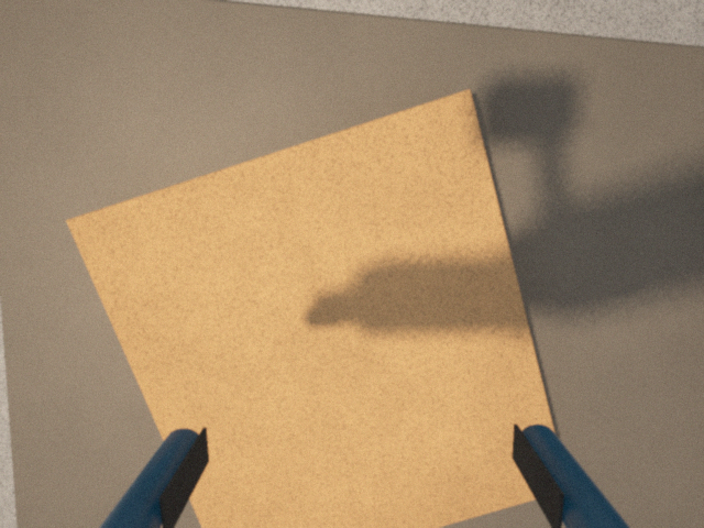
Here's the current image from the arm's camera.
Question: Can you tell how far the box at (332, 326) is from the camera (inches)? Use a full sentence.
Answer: Looking through the camera, the box at (332, 326) is about 10.1 inches away.

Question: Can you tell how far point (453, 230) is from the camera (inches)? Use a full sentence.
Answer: Looking through the camera, point (453, 230) is about 9.7 inches away.

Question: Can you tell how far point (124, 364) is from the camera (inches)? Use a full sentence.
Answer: Looking through the camera, point (124, 364) is about 11.7 inches away.

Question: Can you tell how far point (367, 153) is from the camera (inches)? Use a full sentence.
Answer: Looking through the camera, point (367, 153) is about 9.4 inches away.

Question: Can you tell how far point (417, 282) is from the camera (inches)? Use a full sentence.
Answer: Looking through the camera, point (417, 282) is about 9.9 inches away.

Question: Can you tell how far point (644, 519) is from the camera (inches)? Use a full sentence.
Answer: Looking through the camera, point (644, 519) is about 13.0 inches away.

